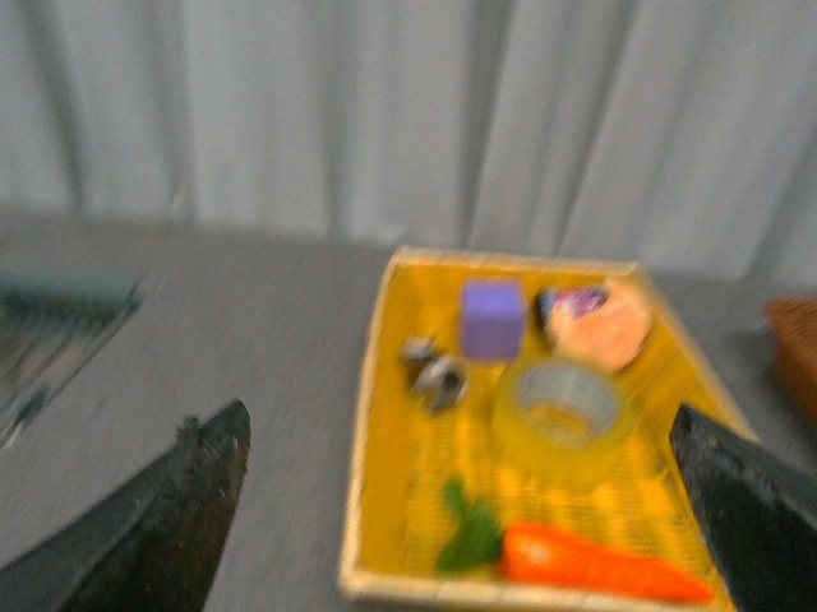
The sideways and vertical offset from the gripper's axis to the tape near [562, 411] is 0.132 meters to the right and 0.243 meters down.
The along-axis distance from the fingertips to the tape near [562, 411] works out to 0.280 meters.
